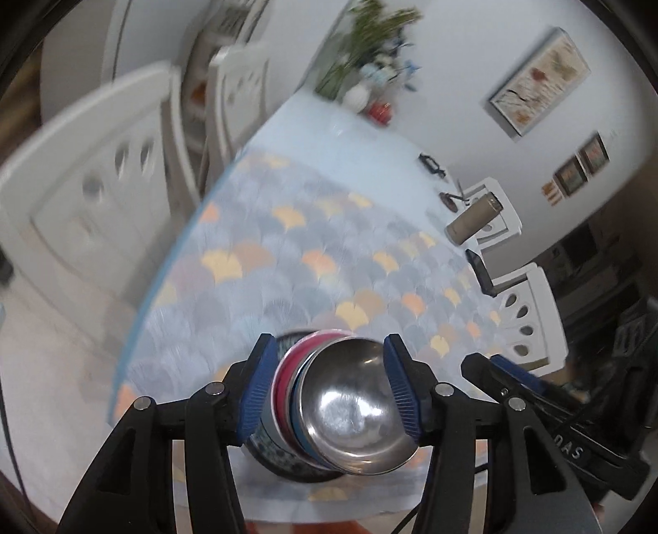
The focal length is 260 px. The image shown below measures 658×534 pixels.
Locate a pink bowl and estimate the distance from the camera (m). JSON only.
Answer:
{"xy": [283, 384], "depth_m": 0.181}

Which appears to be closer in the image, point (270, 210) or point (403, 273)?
point (270, 210)

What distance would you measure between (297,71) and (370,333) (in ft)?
2.823

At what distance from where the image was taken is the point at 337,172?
57.9cm

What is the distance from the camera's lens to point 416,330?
41.3 centimetres

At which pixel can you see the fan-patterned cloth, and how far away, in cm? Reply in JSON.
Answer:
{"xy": [289, 254], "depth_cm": 36.7}

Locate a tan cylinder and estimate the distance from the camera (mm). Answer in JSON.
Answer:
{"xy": [475, 219], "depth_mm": 614}

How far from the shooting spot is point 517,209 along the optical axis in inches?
47.41

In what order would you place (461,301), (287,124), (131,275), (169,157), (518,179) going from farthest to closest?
(518,179) → (287,124) → (461,301) → (169,157) → (131,275)

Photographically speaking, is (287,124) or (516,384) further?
(287,124)

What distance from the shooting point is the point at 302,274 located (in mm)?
360

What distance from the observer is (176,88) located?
11.41 inches

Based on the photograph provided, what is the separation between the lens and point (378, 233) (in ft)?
1.638

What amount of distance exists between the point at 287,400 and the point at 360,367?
0.071 m

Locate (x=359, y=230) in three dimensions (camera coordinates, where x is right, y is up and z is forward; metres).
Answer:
(0.056, 0.068, 0.473)

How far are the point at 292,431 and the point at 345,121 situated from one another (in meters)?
0.897

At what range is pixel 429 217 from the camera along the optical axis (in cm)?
69.2

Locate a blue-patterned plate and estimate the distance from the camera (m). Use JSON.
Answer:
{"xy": [272, 450], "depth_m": 0.202}

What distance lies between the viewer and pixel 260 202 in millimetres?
391

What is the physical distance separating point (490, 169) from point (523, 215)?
442 mm

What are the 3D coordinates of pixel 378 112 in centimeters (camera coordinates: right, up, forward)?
(19.7, 62.1, 87.9)

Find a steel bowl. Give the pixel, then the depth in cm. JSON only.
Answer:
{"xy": [352, 409], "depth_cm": 18.5}

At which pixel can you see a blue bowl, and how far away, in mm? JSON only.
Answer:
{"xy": [301, 437], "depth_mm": 151}
